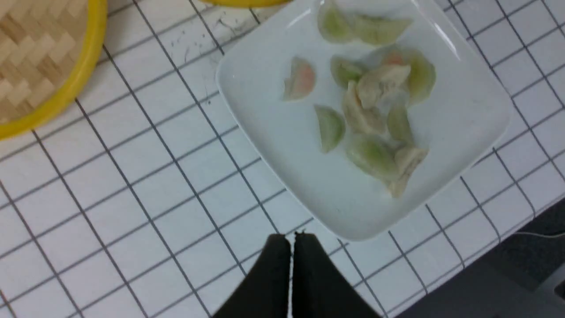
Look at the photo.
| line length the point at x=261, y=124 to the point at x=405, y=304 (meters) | 0.225 |
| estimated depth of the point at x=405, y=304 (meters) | 0.392 |
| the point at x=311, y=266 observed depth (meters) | 0.093 |
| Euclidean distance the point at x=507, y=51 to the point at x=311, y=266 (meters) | 0.435 |
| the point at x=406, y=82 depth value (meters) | 0.394 |
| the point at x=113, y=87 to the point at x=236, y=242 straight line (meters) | 0.188 |
